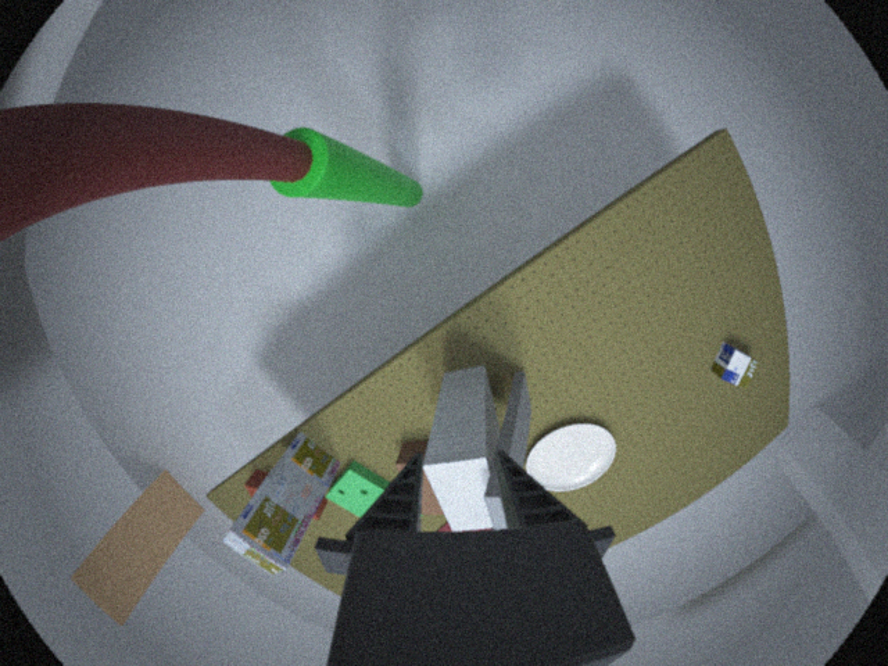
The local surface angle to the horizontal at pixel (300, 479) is 90°.
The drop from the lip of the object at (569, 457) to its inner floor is 0.01 m.
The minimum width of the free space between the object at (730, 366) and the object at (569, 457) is 0.19 m.
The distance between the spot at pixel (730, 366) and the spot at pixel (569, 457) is 0.29 m.
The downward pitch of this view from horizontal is 68°.
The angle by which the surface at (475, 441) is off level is 90°.
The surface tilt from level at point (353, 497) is 0°.
